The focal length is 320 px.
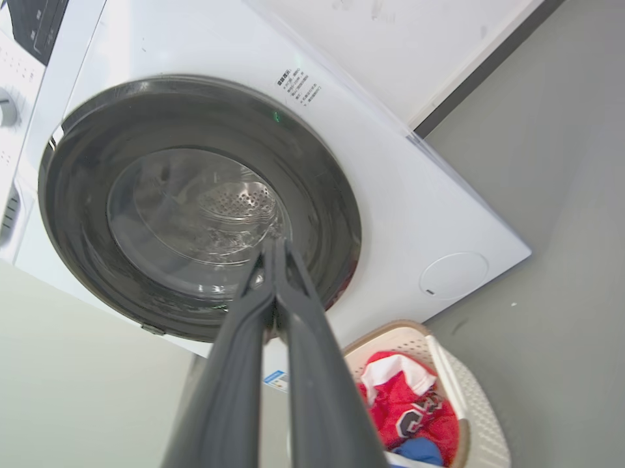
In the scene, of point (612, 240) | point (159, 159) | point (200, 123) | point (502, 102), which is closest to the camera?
point (200, 123)

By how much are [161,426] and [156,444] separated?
0.257ft

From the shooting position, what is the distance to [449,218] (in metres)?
0.52

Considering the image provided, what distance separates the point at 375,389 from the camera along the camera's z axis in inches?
22.95

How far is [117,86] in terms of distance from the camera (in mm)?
339

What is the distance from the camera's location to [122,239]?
1.722 ft

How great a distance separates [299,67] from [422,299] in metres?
0.46

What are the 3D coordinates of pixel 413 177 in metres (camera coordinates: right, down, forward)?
(0.137, -0.078, 0.470)

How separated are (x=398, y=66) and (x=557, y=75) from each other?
14.39 inches

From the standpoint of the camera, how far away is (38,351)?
98.2cm

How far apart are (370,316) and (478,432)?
260 millimetres

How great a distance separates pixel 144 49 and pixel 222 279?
1.346ft

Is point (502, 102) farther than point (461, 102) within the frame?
No

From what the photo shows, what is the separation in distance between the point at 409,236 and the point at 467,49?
686 mm

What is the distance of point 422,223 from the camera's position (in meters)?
0.52

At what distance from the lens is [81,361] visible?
1.08 metres

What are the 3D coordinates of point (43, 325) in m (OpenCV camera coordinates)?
(-0.986, 0.338, 1.049)

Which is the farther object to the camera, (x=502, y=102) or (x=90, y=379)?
(x=90, y=379)

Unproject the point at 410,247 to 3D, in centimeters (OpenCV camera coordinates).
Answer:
(15.5, 2.3, 54.7)

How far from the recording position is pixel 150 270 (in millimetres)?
571

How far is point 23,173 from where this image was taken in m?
0.43

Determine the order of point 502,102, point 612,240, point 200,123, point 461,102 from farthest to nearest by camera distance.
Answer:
1. point 461,102
2. point 502,102
3. point 612,240
4. point 200,123

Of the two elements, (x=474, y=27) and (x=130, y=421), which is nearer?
(x=474, y=27)
